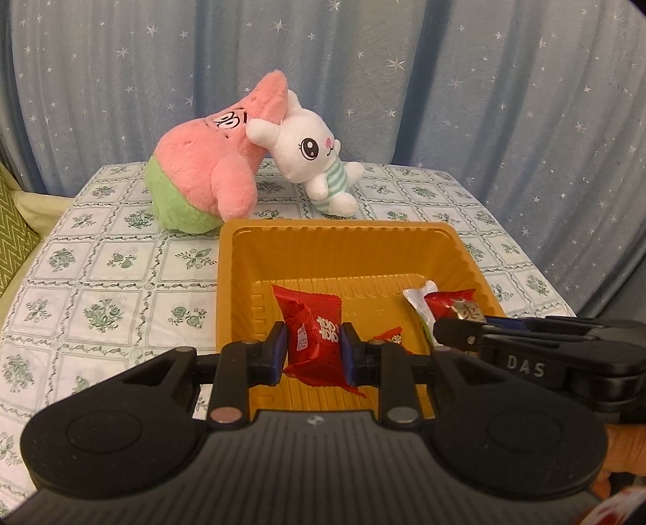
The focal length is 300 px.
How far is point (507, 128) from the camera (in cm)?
62.7
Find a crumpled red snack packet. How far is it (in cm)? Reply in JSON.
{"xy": [313, 335], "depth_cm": 13.7}
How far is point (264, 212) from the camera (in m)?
0.438
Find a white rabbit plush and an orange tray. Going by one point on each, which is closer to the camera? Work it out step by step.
White rabbit plush: at (315, 162), depth ≈ 38.1 cm
Orange tray: at (464, 259), depth ≈ 31.4 cm
Comparison: 31.4 < 38.1
Closer: orange tray
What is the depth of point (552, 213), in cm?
69.1
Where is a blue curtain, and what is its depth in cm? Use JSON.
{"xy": [404, 81], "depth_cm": 49.7}
